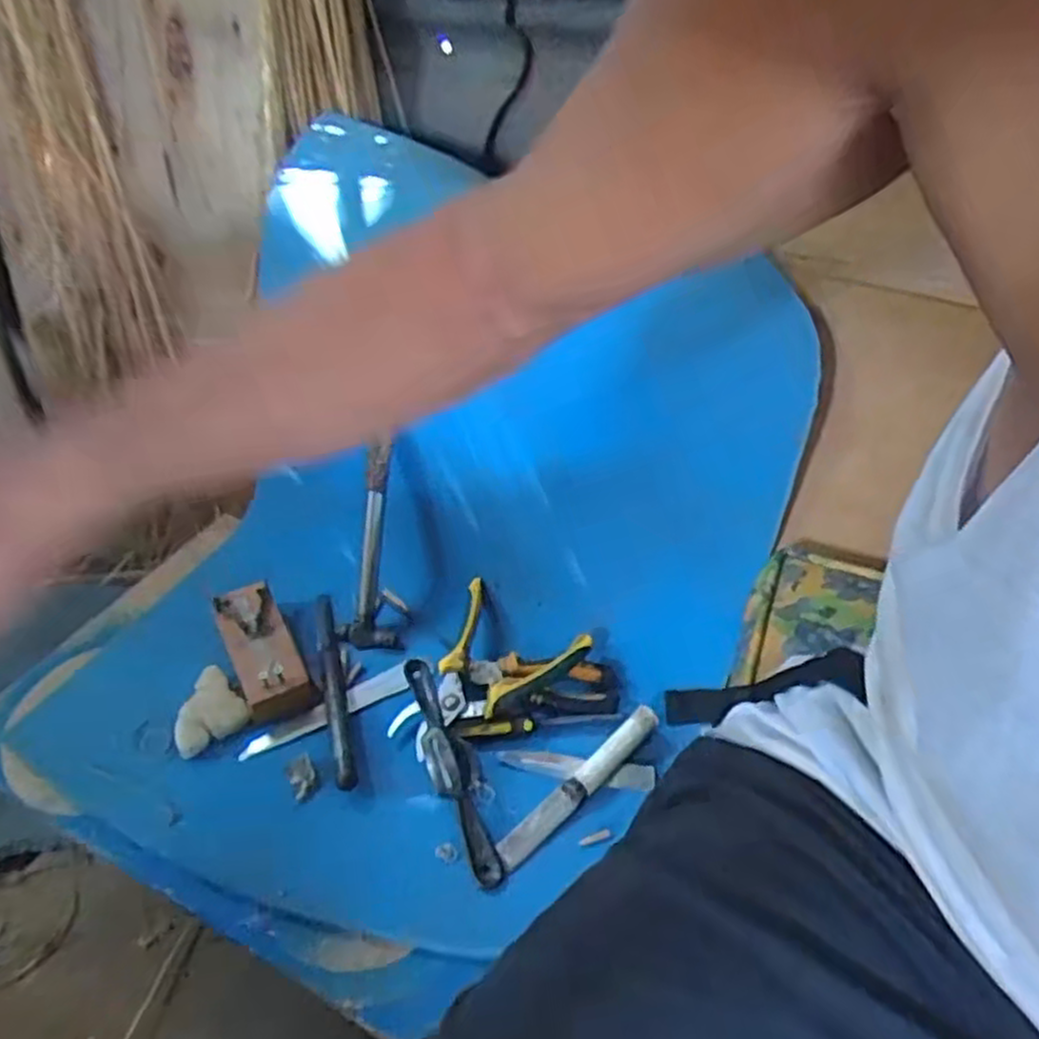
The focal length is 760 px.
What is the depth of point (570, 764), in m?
0.660
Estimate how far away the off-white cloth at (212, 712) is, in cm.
65.9
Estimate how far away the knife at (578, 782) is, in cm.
64.1
